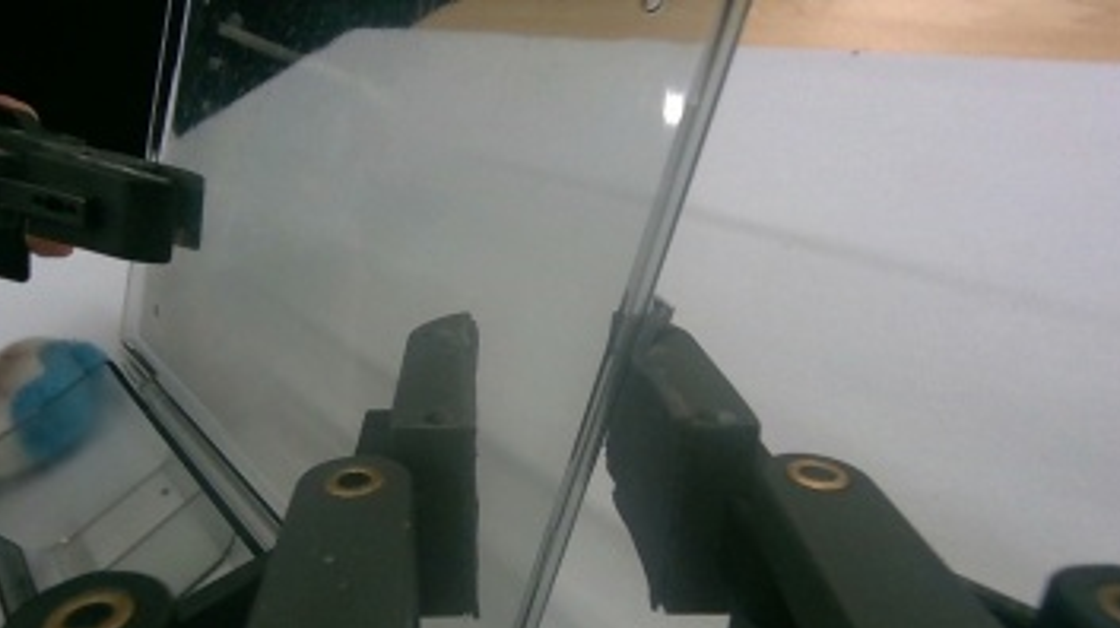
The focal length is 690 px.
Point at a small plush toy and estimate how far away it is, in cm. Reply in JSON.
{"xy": [30, 407], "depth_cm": 25.3}
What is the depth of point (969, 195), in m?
0.22
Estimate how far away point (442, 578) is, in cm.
8.0
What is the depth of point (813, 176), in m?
0.25
